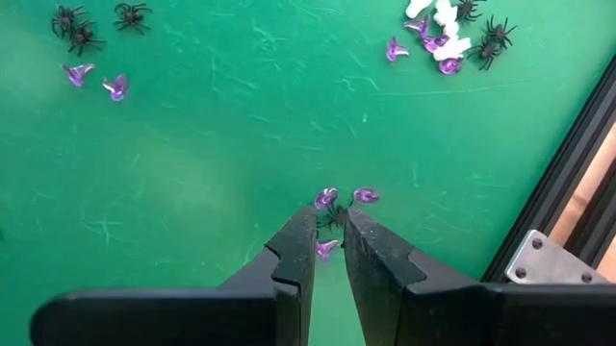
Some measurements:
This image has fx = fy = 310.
Q1. Which is more near to the fingers, the black rail located at x=568, y=183 or the small black trinket located at x=334, y=216?
A1. The small black trinket.

